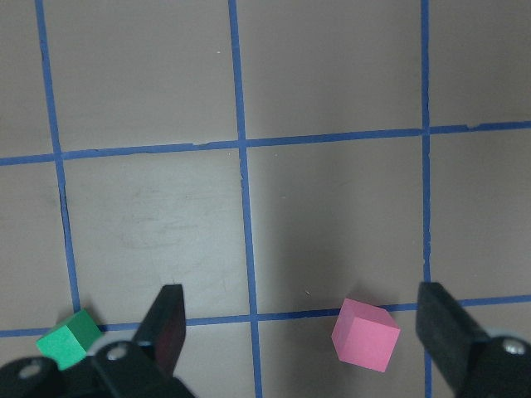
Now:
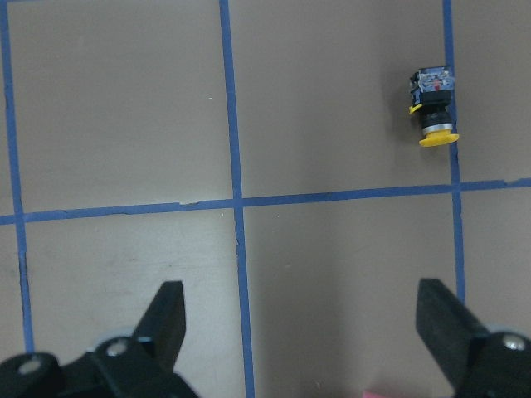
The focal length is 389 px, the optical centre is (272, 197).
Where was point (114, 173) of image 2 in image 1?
[137, 118]
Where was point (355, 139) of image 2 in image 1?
[342, 89]
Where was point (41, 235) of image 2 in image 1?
[77, 171]
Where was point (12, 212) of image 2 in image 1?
[51, 151]
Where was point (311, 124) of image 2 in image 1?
[304, 76]
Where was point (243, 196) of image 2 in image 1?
[246, 137]
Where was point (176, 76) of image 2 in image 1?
[188, 33]
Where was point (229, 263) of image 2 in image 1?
[235, 194]
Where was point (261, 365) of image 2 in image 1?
[262, 277]
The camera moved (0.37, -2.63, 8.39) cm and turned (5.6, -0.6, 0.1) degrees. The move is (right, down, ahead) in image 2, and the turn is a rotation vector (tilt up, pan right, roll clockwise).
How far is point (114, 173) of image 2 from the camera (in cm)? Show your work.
Same point in image 1: (137, 118)
Lens distortion: small
With the camera's turn undone = (137, 118) rotated by (-5.6, 0.6, -0.1) degrees = (143, 157)
Disparity in x = 143 - 114 = 29 px
Pixels from centre = 143 - 272 = -129 px
Depth = (focal length · move right - pixels from centre · move ahead) / disparity = (389 · 0.37 - (-129) · 8.39) / 29 = (143.93 - (-1082.31)) / 29 = 1226.24 / 29 = 42.3 cm
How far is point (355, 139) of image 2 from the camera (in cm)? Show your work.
Same point in image 1: (342, 89)
Lens distortion: small
With the camera's turn undone = (342, 89) rotated by (-5.6, 0.6, -0.1) degrees = (344, 129)
Disparity in x = 344 - 355 = -11 px
Pixels from centre = 344 - 272 = 72 px
Depth = (focal length · move right - pixels from centre · move ahead) / disparity = (389 · 0.37 - 72 · 8.39) / (-11) = (143.93 - 604.08) / (-11) = -460.15 / (-11) = 41.8 cm
